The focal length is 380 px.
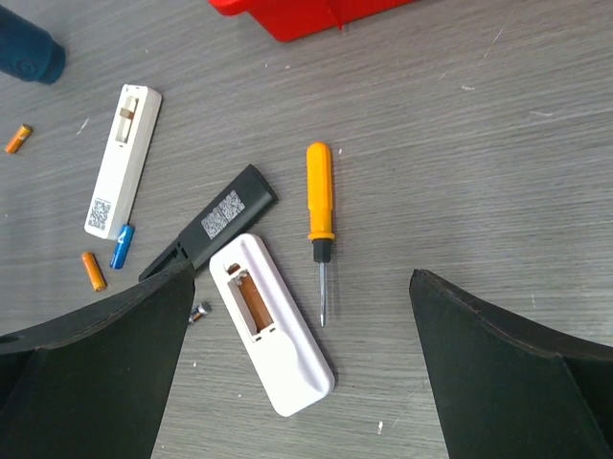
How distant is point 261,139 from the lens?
31.1 cm

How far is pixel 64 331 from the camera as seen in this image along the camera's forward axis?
8.0 centimetres

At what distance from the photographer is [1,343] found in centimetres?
7.2

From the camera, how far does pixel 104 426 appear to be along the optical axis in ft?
0.281

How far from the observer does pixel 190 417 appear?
30.8 cm

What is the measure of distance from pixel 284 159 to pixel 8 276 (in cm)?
37.9

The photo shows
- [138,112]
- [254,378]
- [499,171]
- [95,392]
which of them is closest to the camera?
[95,392]

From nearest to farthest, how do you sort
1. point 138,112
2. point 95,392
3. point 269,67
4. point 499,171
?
point 95,392 < point 499,171 < point 269,67 < point 138,112

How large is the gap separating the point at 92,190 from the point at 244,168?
20.0 cm

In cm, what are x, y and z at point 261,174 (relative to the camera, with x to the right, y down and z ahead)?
(-3.8, -4.4, 30.1)

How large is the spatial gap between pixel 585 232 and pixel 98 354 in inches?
9.60

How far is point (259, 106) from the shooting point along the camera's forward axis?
316 mm

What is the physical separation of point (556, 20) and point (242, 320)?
286 mm

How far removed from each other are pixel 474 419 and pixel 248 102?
11.50 inches

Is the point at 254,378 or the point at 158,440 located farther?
the point at 158,440

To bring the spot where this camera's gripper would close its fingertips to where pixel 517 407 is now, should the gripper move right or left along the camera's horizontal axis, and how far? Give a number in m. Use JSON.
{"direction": "right", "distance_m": 0.044}

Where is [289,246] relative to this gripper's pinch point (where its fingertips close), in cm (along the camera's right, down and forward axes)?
(-1.1, -0.5, 13.9)

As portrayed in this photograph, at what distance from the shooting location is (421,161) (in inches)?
10.04

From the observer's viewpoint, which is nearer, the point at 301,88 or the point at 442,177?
the point at 442,177

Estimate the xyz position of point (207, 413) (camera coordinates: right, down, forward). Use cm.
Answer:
(-8.2, 15.0, 30.2)

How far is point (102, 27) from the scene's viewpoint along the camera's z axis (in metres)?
0.419

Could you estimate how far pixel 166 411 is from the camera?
1.046ft

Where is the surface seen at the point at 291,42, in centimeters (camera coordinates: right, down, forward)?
(-1.4, -15.5, 31.0)

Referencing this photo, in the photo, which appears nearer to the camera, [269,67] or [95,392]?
[95,392]

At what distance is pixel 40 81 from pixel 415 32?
1.400 ft

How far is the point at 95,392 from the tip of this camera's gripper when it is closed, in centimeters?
8.3

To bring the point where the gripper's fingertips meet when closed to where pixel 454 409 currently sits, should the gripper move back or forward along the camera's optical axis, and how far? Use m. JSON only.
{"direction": "back", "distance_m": 0.045}
